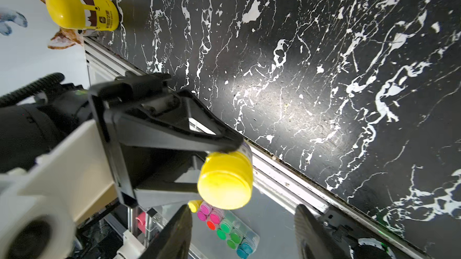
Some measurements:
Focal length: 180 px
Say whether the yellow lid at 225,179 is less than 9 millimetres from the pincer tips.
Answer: nope
